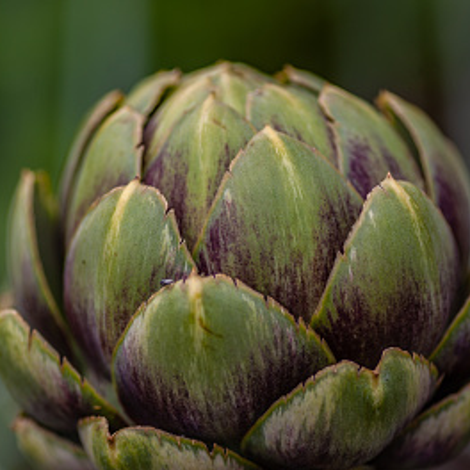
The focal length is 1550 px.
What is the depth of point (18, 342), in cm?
28.0
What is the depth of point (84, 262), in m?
0.280
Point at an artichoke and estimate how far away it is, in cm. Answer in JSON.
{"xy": [250, 303], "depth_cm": 26.1}
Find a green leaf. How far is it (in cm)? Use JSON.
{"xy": [210, 358], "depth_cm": 26.1}
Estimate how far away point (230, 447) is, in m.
0.271
